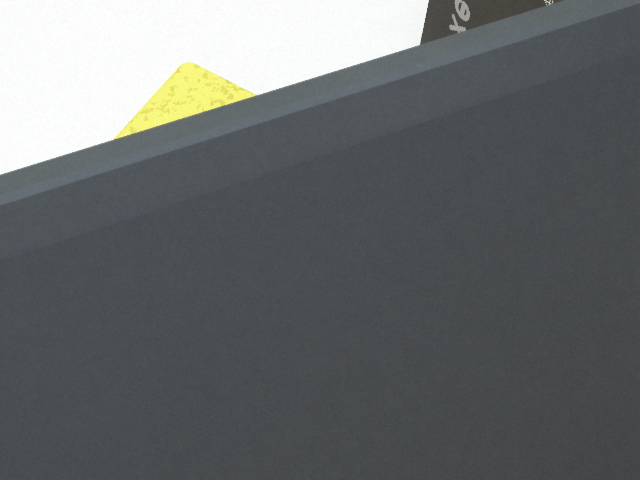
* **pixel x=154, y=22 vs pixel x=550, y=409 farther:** pixel x=154, y=22
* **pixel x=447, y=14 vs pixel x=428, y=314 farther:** pixel x=447, y=14
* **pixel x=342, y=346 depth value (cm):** 22
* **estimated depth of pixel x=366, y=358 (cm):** 22
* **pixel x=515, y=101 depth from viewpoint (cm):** 21
